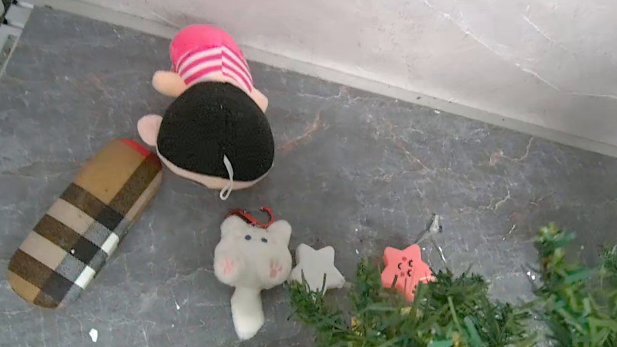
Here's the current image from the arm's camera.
If a visual-servo error is the plaid brown roll's pixel position minus the white plush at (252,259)'s, does the x part of that error point right or left?
(1) left (2) right
(1)
Seen from the camera, does reaching the pink star from its left put the hand between the plush doll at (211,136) and the pink star?
(1) no (2) yes
(2)
If the image were rotated 180 degrees, which side of the pink star would the white plush be on, left or right?
(1) right (2) left
(1)
If the plaid brown roll were turned to face the plush doll, would it be facing to the right or left in the photo?
(1) right (2) left
(1)
